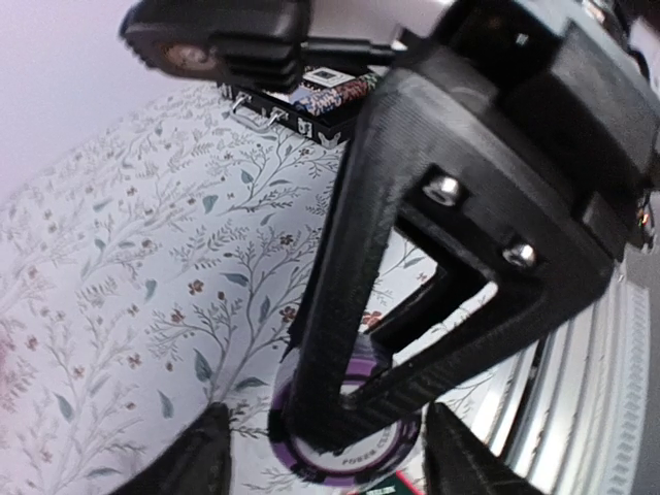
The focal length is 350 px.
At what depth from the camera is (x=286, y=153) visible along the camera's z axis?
47.0cm

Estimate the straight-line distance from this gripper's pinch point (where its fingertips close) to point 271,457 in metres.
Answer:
0.171

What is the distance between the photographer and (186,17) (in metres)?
0.070

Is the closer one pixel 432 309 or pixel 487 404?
pixel 432 309

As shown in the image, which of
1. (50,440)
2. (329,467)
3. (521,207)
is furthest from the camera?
(50,440)

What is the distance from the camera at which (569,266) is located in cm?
5.9

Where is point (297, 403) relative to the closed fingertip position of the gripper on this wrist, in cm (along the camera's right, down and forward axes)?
(-0.7, -1.4, -1.8)

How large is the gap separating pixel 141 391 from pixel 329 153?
36.7 cm

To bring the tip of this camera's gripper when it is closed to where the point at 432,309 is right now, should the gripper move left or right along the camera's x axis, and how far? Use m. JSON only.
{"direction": "right", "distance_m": 0.031}

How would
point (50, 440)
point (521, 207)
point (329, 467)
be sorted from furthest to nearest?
point (50, 440)
point (329, 467)
point (521, 207)

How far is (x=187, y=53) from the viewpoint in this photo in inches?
3.18

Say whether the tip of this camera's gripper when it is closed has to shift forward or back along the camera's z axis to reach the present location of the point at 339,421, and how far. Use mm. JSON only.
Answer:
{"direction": "back", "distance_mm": 17}

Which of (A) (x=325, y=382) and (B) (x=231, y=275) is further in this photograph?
(B) (x=231, y=275)

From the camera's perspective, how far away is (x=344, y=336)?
70 millimetres

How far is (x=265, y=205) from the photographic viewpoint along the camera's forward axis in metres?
0.399

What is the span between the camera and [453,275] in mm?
100

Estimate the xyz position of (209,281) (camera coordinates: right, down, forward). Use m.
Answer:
(-0.113, 0.037, 0.327)

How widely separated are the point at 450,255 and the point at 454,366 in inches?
1.42

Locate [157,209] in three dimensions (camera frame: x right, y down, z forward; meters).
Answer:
(-0.206, -0.040, 0.394)

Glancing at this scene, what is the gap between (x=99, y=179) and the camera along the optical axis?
0.439 metres

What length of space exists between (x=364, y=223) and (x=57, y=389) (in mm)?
339

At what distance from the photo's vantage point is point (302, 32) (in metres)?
0.074

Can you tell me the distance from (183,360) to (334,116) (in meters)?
0.397

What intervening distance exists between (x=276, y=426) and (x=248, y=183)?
37.4 centimetres

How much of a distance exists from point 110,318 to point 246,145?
0.984ft

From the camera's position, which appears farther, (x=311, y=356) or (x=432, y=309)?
(x=432, y=309)

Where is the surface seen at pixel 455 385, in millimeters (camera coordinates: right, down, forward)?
(30, 33, 73)
